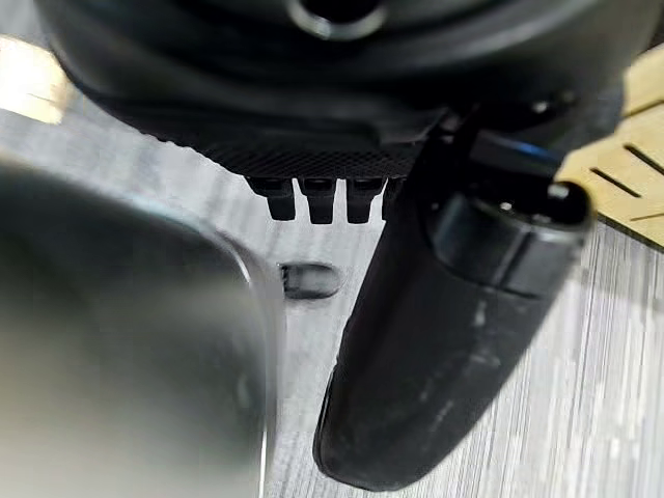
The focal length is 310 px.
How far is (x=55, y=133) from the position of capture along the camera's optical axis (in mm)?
530

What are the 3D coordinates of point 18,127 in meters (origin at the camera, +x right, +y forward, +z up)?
(-0.551, 0.512, 0.230)

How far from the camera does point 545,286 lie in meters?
0.049

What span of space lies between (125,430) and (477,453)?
83.9cm

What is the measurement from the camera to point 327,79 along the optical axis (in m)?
0.047

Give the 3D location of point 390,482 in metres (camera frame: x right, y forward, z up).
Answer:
(0.010, 0.078, -0.054)

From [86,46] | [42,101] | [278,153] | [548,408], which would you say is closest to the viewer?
[86,46]

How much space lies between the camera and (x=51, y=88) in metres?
0.532

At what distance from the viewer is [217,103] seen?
52 millimetres

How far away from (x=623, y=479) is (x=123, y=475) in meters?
1.354

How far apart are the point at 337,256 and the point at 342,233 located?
51 mm

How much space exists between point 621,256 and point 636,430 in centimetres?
54.6

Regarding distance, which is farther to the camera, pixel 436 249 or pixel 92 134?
pixel 92 134

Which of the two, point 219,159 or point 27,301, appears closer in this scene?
point 219,159

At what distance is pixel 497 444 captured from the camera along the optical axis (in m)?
0.773

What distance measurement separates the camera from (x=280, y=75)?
0.155 feet

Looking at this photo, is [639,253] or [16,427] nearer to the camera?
[16,427]

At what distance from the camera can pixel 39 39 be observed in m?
0.530

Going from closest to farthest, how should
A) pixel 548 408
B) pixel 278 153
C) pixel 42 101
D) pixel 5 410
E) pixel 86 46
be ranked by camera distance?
pixel 86 46 → pixel 278 153 → pixel 5 410 → pixel 42 101 → pixel 548 408

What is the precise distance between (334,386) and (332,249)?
23.14 inches

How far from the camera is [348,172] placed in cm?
8.4

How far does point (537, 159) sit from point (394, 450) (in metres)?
0.065

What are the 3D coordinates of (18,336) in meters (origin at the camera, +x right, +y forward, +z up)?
(-0.112, 0.105, -0.024)
